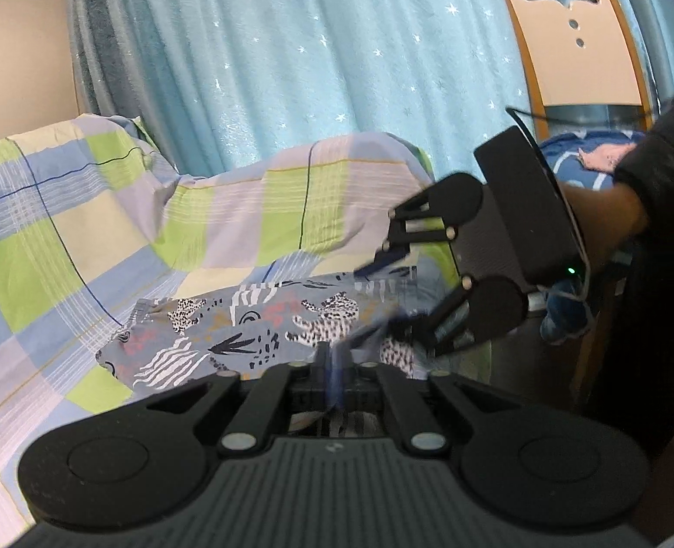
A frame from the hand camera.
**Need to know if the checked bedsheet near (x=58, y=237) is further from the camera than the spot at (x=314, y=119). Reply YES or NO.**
NO

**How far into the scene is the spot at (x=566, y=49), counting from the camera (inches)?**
18.5

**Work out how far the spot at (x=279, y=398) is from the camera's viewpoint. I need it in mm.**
78

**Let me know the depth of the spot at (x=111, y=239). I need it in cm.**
50.7

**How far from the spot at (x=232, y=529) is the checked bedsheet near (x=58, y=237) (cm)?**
60.3

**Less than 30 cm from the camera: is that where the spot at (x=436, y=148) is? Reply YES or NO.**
NO

